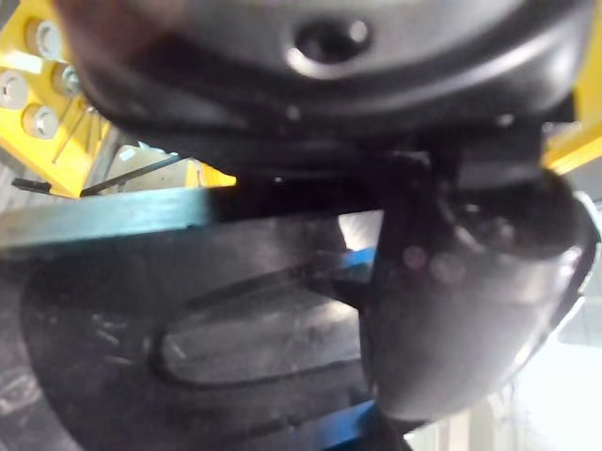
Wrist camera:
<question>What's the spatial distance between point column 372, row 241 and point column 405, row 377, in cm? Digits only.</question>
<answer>3.9</answer>
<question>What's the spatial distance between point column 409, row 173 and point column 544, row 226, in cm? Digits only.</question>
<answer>2.5</answer>
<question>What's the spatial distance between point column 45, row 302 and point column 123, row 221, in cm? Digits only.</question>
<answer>2.7</answer>
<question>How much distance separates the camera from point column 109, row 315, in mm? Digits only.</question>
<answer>75</answer>
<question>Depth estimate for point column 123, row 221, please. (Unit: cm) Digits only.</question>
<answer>7.7</answer>
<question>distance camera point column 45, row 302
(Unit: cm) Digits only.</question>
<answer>7.0</answer>
